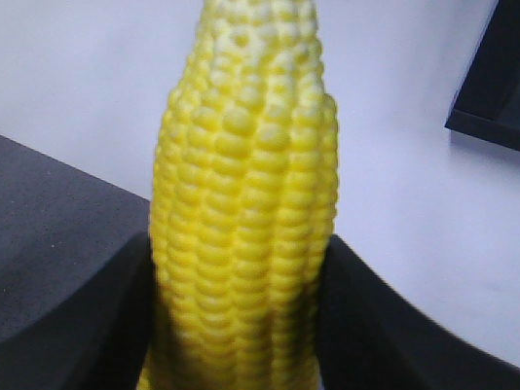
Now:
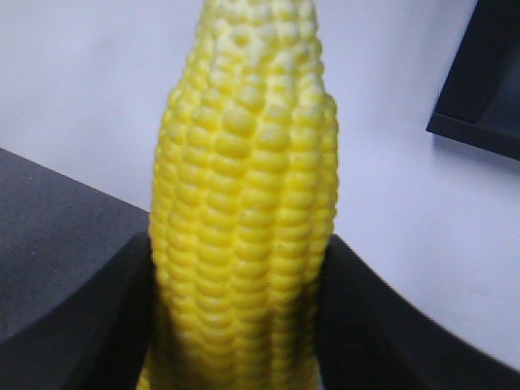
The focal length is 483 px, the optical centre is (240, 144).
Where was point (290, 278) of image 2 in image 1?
moved
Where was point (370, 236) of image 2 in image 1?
[385, 232]
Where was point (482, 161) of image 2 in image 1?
[498, 159]
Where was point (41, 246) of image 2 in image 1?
[60, 239]
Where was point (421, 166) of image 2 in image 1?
[437, 163]
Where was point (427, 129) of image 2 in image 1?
[446, 126]
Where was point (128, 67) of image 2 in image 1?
[147, 64]
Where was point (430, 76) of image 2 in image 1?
[449, 74]
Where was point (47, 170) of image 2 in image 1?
[64, 165]
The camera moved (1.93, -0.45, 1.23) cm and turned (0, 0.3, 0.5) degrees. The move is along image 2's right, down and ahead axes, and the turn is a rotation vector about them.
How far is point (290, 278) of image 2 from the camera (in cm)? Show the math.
Match in image 1: it moved, so can't triangulate
Depth ≈ 9.6 cm
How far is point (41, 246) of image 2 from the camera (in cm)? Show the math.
Match in image 1: (60, 239)
Lens distortion: small
Corrected for the turn = (60, 239) rotated by (0, -0.3, -0.5) degrees = (58, 241)
Parallax in x = 58 − 41 = 17 px
Pixels from centre = 58 − 240 = -182 px
Depth = (focal length × move right − pixels from centre × move ahead) / parallax = (483 × 1.93 − (-182) × 1.23) / 17 = (932.19 − (-223.86)) / 17 = 1156.05 / 17 = 68.0 cm
